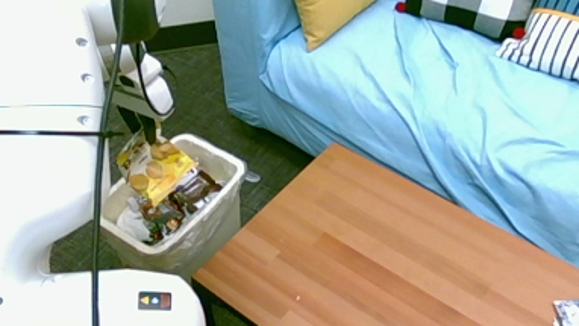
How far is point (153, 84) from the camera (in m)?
1.064
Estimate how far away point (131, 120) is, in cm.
118.8
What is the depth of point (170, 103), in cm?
110.1
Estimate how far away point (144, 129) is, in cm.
118.0
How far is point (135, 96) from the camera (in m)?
1.098
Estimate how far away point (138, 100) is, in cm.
110.2
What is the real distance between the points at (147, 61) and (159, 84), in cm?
4.5
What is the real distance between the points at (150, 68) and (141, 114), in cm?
12.5
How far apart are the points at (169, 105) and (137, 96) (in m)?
0.060
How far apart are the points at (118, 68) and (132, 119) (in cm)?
24.3
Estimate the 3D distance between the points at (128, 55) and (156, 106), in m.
0.149
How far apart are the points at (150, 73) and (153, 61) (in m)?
0.027
